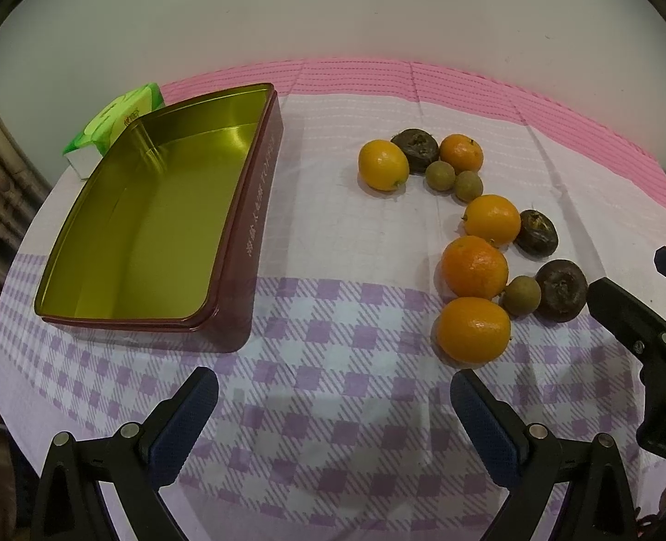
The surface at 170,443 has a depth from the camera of 60 mm.
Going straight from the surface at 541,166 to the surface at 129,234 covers 411 mm.
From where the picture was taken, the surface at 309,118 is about 269 mm away.
